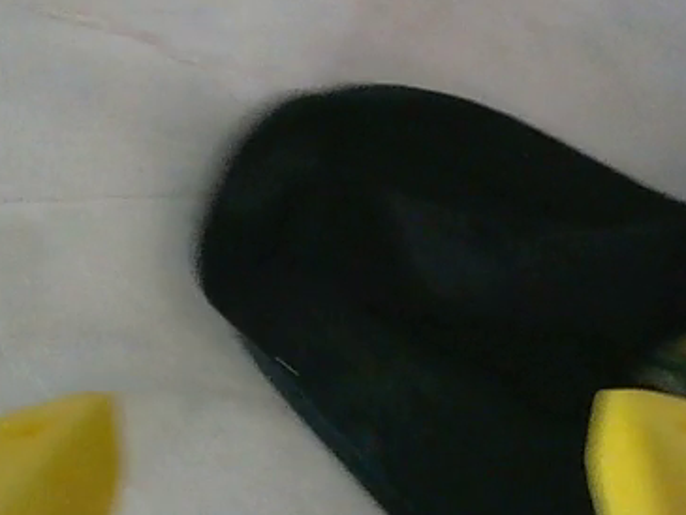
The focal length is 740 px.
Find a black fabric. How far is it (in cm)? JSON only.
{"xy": [440, 277], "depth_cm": 18.0}
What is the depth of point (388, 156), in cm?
18.9
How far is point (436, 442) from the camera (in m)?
0.17
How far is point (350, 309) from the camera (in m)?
0.17
